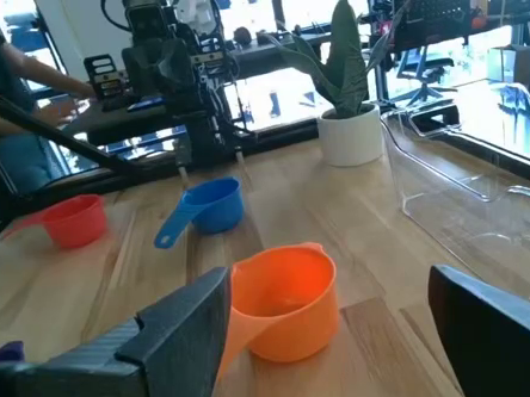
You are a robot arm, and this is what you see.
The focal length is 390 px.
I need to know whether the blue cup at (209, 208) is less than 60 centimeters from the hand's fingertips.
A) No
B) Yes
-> B)
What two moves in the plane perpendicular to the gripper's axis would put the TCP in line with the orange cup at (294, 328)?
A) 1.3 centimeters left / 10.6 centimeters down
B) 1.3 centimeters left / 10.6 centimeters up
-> A)
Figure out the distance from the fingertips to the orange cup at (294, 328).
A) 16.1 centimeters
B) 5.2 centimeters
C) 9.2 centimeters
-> A)
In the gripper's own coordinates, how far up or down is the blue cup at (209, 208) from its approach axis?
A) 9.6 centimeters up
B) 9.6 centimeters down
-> B)
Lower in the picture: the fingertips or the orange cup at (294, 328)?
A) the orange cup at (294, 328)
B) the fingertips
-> A)
